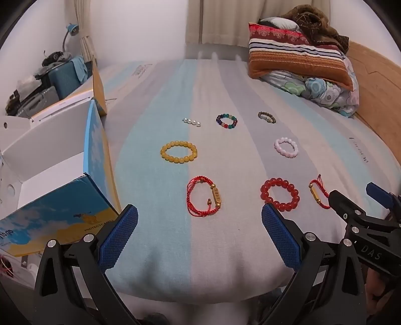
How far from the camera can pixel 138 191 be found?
240mm

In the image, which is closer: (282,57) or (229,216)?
(229,216)

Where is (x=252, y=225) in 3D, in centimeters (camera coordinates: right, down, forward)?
(7.9, 9.0, 20.5)

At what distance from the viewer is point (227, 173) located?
273 millimetres

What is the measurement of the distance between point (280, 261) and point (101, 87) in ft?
2.013

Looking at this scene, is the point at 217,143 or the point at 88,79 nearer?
the point at 217,143

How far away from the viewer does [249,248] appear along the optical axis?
0.182m

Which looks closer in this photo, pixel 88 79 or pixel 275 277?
pixel 275 277

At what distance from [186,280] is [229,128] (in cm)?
33.5

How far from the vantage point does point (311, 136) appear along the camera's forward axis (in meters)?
0.381

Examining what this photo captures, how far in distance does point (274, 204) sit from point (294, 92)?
0.813 meters

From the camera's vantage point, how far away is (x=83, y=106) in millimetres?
239

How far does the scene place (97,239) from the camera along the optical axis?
0.206ft

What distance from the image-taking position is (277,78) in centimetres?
72.0

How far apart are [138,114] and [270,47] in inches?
32.61

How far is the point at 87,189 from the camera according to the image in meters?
0.127

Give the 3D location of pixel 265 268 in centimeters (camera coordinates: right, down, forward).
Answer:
(8.9, 14.0, 16.0)
